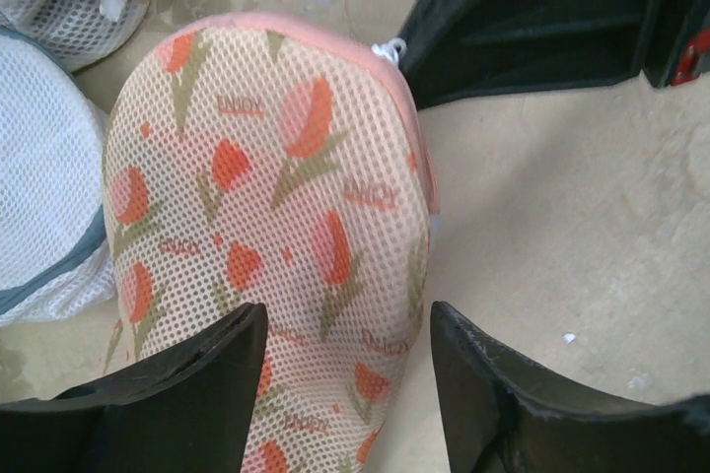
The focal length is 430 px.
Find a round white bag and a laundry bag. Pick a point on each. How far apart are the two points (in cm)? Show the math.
Round white bag: at (82, 29), depth ≈ 25.7 cm
Laundry bag: at (27, 261), depth ≈ 24.4 cm
Difference across the image ≈ 14.4 cm
Depth difference = 25.7 - 24.4 = 1.3 cm
Distance = √(difference across the image² + depth difference²) = √(14.4² + 1.3²) = 14.5 cm
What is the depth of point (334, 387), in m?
0.17
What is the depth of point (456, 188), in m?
0.26
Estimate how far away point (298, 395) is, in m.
0.18
